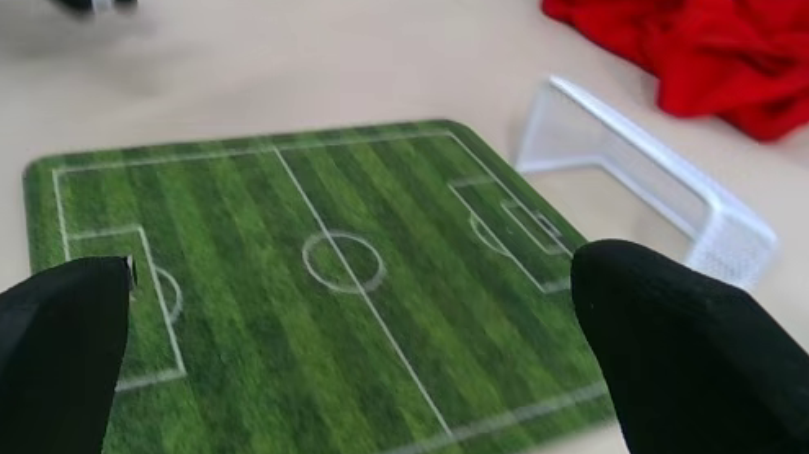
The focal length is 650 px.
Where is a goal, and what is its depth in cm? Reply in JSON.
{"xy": [643, 183], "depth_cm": 35.3}
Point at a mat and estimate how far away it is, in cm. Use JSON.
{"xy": [309, 320], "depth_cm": 24.2}
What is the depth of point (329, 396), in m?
0.216
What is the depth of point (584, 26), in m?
0.536
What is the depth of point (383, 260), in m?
0.275
